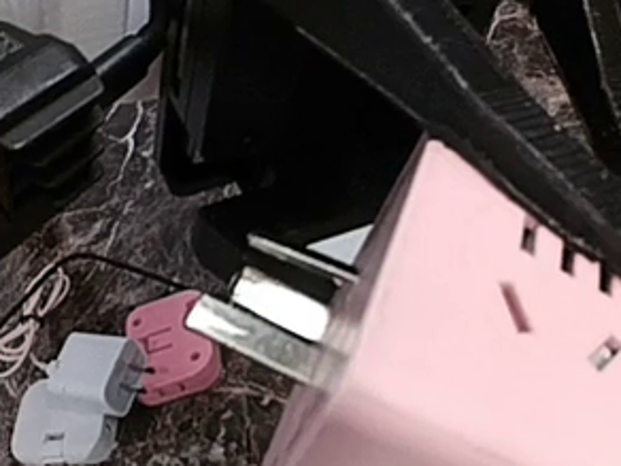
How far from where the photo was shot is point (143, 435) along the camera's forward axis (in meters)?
0.392

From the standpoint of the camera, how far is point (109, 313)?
0.468 meters

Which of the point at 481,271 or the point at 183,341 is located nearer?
the point at 481,271

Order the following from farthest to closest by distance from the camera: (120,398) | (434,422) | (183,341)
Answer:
(183,341) > (120,398) > (434,422)

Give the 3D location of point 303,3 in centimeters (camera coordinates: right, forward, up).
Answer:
(-0.1, 10.5, 3.4)

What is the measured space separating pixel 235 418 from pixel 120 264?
165 millimetres

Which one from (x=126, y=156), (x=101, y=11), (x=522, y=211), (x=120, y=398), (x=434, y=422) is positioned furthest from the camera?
(x=126, y=156)

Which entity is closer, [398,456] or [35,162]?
[398,456]

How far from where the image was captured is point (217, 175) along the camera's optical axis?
169 mm

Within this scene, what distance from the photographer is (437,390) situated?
0.074 metres

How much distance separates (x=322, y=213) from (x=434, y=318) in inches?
2.85

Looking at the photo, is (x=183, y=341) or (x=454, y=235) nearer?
(x=454, y=235)

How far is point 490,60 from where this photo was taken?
9.8 centimetres

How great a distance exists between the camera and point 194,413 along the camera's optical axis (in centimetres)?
39.3

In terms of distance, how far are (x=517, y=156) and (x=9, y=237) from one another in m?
0.085

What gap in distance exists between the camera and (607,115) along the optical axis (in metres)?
0.106

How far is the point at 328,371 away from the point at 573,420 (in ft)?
0.094

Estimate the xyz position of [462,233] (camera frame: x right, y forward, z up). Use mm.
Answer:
(19, 90, 0)

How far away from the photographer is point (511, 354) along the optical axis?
0.262 ft

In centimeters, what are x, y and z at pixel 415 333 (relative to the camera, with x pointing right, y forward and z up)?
(1.1, 7.8, -1.1)

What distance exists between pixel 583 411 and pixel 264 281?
1.85 inches

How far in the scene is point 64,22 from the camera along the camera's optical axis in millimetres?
129
